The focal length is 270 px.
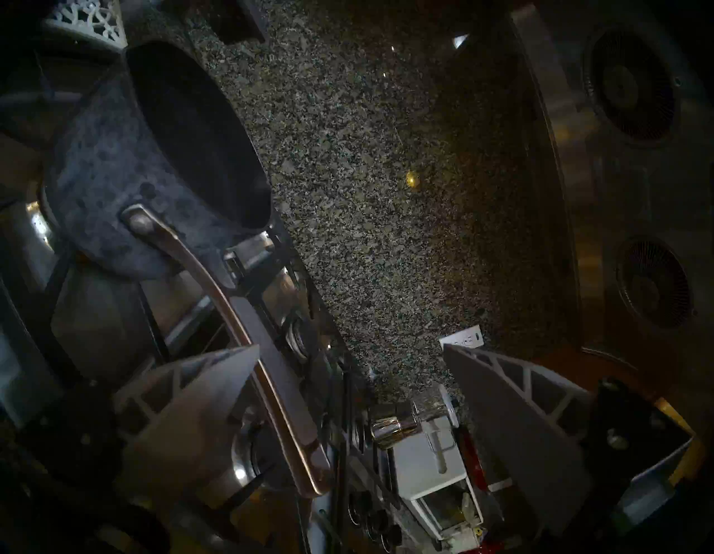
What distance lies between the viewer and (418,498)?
61.5 cm

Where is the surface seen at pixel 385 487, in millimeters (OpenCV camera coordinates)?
(67, 432, 503)

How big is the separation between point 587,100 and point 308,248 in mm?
635

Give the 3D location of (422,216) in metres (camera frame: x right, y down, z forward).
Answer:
(0.156, -0.130, 0.599)

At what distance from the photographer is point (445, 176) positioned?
56.7 cm

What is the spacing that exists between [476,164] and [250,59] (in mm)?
521

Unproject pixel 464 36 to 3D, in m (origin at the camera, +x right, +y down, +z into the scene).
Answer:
(0.228, -0.484, 0.465)

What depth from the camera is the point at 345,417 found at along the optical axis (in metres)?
0.469

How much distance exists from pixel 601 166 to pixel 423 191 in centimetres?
35.9

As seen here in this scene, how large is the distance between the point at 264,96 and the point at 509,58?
516 millimetres

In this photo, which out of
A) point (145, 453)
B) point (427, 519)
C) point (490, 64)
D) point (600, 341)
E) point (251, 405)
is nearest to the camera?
point (145, 453)

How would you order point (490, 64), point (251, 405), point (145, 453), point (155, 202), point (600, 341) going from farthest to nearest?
point (600, 341), point (490, 64), point (251, 405), point (155, 202), point (145, 453)

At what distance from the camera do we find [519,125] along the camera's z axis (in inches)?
20.63

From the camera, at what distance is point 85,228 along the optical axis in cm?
12.0

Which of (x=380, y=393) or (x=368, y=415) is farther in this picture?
(x=380, y=393)

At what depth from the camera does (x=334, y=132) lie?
54.0cm

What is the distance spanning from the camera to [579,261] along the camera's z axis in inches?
22.71

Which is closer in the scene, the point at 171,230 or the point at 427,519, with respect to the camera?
the point at 171,230

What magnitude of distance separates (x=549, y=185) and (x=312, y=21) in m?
0.610

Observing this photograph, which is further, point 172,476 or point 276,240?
point 276,240

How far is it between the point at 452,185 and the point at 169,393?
614mm

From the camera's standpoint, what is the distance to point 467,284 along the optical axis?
0.653 metres

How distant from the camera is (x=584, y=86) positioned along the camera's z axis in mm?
378
